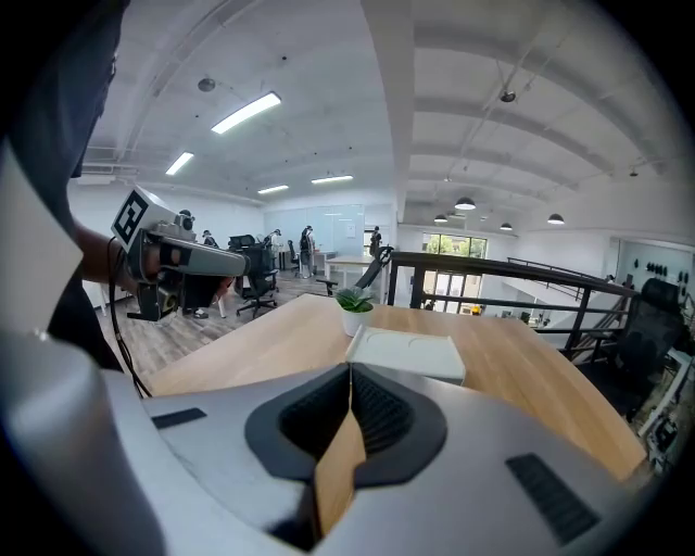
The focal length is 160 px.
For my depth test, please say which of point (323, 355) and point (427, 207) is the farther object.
Point (427, 207).

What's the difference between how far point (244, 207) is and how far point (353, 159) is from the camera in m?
Roughly 1.02 m.

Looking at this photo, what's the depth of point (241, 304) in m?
Roughly 2.69 m.

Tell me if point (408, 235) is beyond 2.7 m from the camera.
Yes.

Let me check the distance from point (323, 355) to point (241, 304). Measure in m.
Roughly 2.95 m.

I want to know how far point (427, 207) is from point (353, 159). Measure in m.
Roughly 3.29 m.

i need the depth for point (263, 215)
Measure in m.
Roughly 5.74 m.

